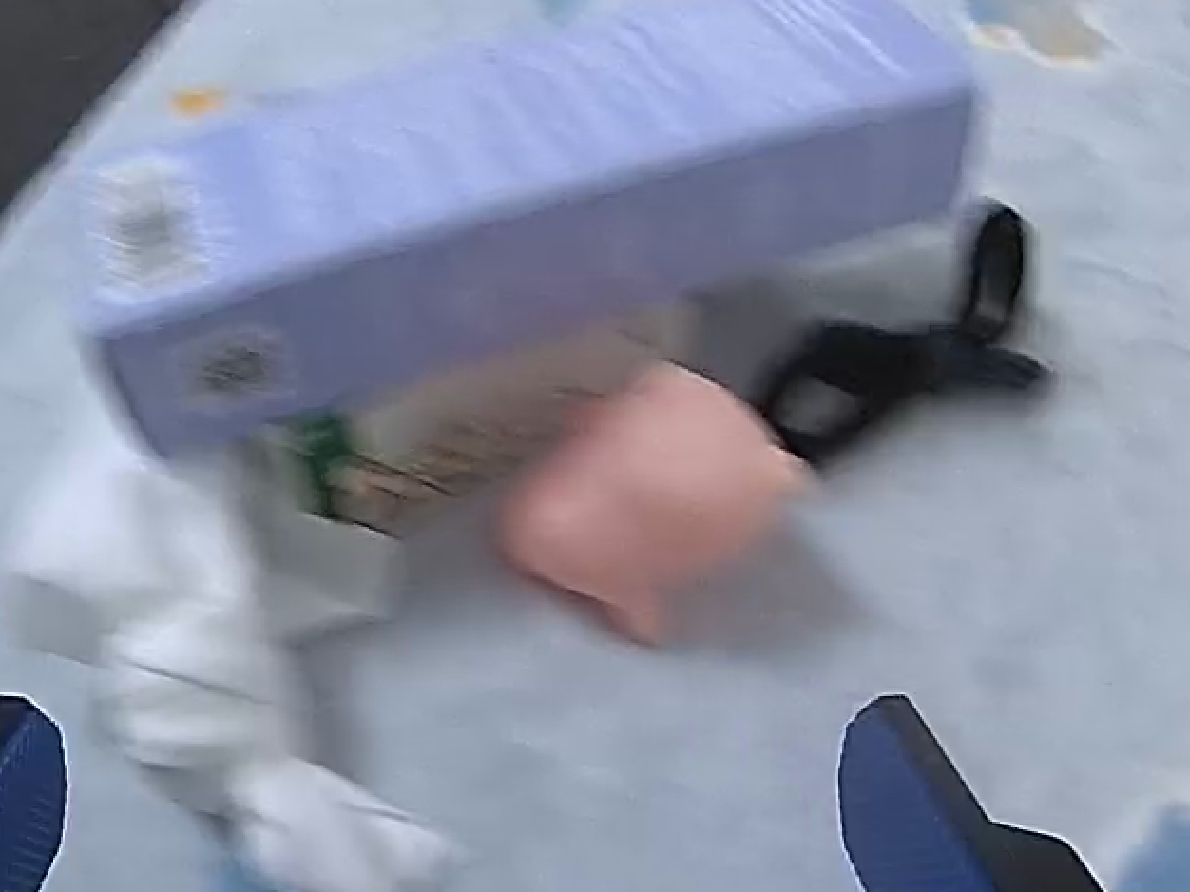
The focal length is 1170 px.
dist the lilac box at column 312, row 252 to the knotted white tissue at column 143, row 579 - 5.5 centimeters
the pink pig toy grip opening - 3.0 centimeters
